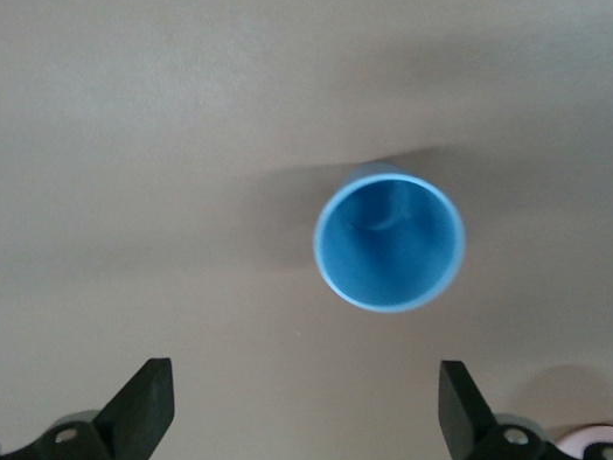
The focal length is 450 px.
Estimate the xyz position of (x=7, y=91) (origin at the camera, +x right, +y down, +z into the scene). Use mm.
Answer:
(-215, -100, 335)

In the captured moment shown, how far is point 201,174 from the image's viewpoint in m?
0.35

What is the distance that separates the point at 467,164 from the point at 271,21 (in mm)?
175

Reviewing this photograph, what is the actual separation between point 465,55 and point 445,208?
0.12 metres

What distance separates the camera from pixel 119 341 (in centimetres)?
39.8

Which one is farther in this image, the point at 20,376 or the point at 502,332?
the point at 20,376

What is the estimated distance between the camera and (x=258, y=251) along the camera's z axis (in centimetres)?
36.4

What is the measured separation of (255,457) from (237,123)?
308 millimetres

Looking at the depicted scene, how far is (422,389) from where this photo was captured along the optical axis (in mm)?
399

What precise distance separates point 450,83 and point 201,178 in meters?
0.20

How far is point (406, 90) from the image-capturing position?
318 mm

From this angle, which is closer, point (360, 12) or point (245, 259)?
point (360, 12)

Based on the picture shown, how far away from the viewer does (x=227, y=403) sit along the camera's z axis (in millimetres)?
414

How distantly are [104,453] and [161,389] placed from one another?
0.137 ft

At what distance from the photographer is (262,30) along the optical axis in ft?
1.02

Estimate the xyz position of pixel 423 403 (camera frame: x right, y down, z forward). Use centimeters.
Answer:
(10.5, 15.6, 40.4)

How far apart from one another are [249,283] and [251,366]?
0.259ft

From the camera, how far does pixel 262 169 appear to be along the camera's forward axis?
343mm

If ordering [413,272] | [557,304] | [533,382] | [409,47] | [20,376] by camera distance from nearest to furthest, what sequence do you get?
[413,272]
[409,47]
[557,304]
[533,382]
[20,376]

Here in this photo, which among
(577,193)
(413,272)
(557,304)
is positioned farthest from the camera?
(557,304)

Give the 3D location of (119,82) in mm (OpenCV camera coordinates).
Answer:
(-134, -106, 328)

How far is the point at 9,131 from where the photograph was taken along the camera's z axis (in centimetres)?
34.4

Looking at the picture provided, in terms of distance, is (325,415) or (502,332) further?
(325,415)
